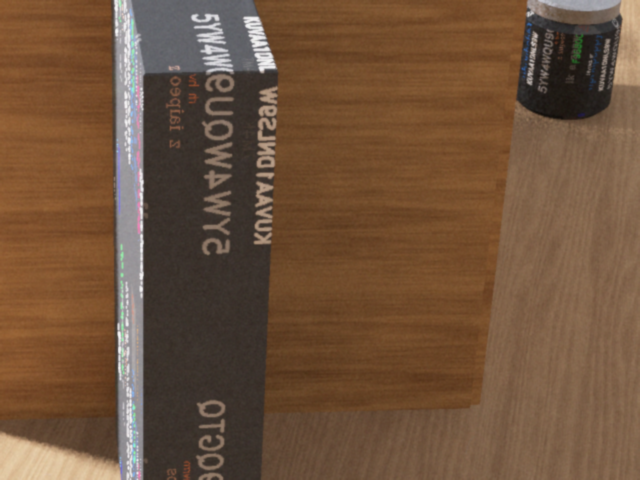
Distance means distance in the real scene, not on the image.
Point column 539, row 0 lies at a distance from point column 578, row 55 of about 0.051 m.
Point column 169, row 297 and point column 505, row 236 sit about 0.523 m from each other.
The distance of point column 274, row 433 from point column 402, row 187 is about 0.163 m.
